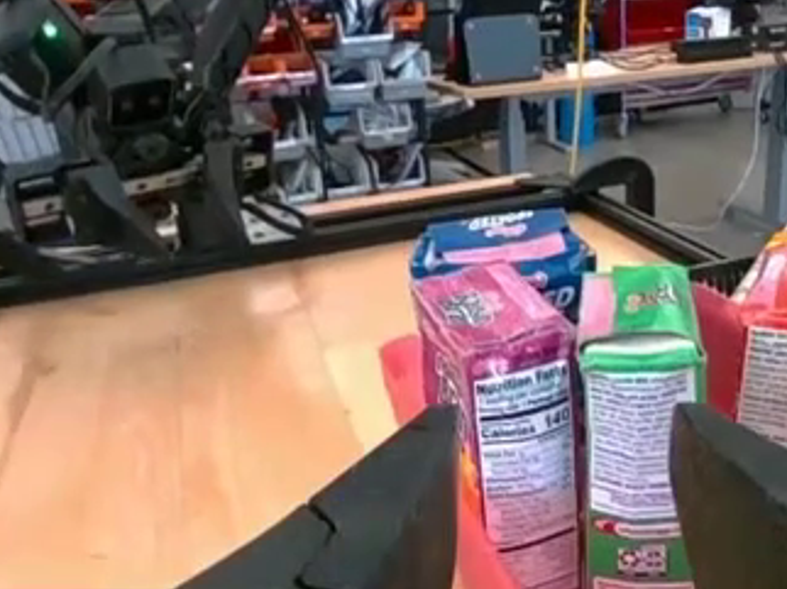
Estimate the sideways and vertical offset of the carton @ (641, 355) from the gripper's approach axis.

right: 3.6 cm / down: 4.4 cm

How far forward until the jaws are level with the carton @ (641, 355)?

about 12.1 cm

